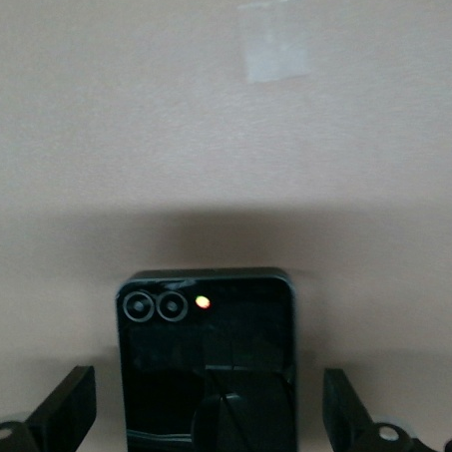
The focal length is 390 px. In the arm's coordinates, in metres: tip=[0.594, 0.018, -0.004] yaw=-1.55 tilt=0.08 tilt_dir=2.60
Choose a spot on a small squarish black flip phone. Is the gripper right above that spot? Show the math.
Small squarish black flip phone: pixel (208, 372)
Where the gripper would land: (210, 377)
Offset right in the picture ≈ 0.001 m
Offset up in the picture ≈ 0.011 m
Picture right, in the arm's axes = (cos(yaw), sin(yaw)) = (cos(-1.55), sin(-1.55)) = (0.021, -1.000)
Picture up, in the arm's axes = (-sin(yaw), cos(yaw)) = (1.000, 0.021)
Move = offset right × picture right + offset up × picture up = 0.001 × (0.021, -1.000) + 0.011 × (1.000, 0.021) = (0.011, -0.001) m
New position = tip + move = (0.594, 0.018) + (0.011, -0.001) = (0.605, 0.017) m
Distance to move = √(0.011² + (-0.001)²) = 0.011 m
Lined up (within 0.02 m)? 0.011 < 0.02, so yes
